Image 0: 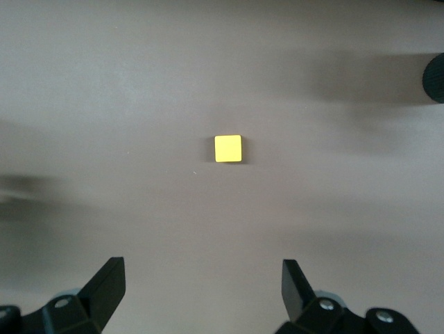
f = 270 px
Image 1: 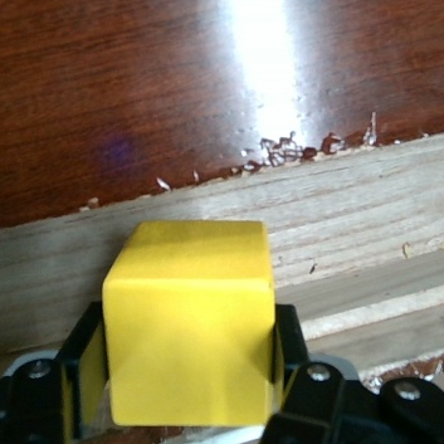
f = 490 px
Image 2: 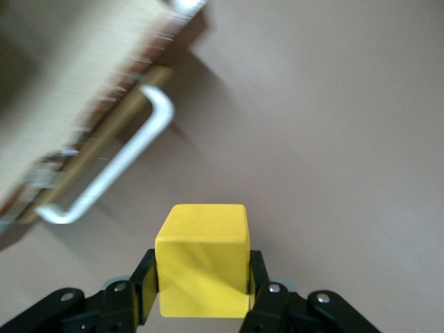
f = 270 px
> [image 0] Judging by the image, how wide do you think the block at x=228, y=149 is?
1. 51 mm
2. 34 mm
1.
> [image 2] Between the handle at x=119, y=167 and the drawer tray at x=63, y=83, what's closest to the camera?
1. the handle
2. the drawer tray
1.
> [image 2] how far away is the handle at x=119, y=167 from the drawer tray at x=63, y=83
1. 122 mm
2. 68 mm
1.
